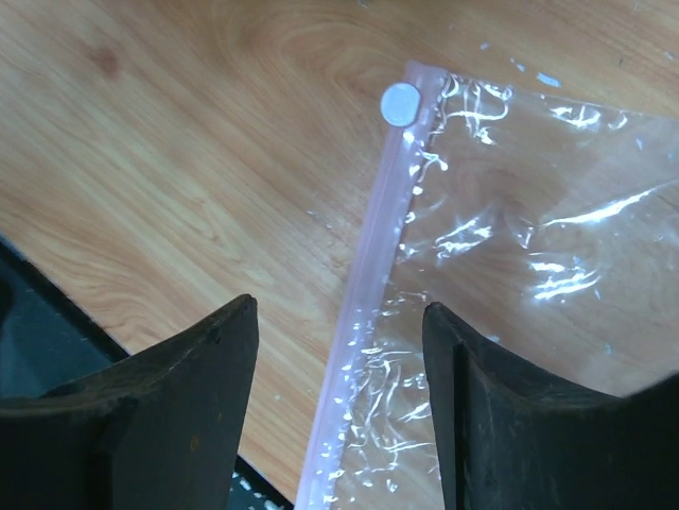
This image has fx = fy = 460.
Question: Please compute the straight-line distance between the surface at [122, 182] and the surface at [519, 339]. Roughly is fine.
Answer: approximately 196 mm

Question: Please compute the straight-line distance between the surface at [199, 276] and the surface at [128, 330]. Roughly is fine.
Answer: approximately 53 mm

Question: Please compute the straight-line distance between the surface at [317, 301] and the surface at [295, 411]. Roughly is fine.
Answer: approximately 54 mm

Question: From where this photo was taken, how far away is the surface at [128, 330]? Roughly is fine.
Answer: approximately 235 mm

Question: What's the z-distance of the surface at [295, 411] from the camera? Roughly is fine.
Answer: approximately 209 mm

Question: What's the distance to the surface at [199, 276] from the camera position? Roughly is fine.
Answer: approximately 218 mm

